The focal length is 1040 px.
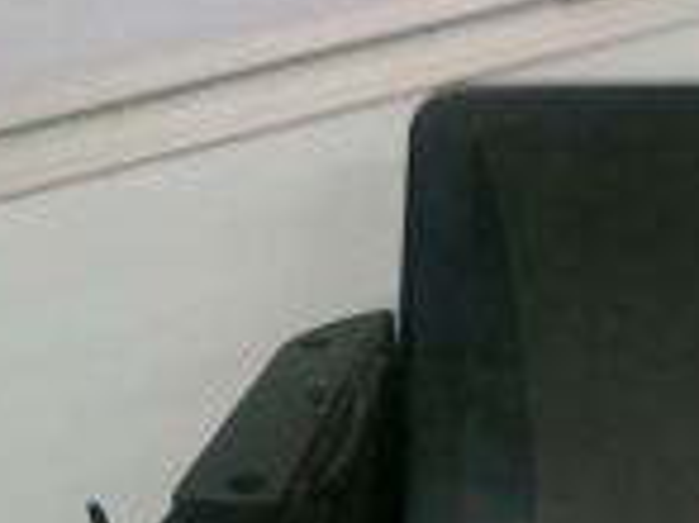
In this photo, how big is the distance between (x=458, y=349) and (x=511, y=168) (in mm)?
19

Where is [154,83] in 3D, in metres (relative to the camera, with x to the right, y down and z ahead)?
(-0.026, -0.024, 0.155)

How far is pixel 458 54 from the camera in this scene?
0.151m

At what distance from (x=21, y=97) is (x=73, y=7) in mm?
37

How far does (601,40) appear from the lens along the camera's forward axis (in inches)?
5.88

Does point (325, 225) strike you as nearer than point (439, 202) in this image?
No

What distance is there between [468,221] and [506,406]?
0.062 feet

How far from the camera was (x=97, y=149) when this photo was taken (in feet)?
0.496

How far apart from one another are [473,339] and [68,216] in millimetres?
76

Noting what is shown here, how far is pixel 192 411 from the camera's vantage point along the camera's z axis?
130 mm

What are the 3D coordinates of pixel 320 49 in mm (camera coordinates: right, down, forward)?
(-3, -30, 154)

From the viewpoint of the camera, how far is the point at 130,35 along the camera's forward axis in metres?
0.182

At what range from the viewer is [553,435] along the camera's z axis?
8.2 centimetres

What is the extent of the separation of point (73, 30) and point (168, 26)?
0.050 ft

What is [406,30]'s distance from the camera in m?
0.153

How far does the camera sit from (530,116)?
0.329 ft

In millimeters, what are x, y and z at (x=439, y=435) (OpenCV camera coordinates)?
(8, 14, 85)

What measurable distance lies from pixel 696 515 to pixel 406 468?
0.024 metres

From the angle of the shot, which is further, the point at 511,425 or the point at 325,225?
the point at 325,225

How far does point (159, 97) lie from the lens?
0.154 meters
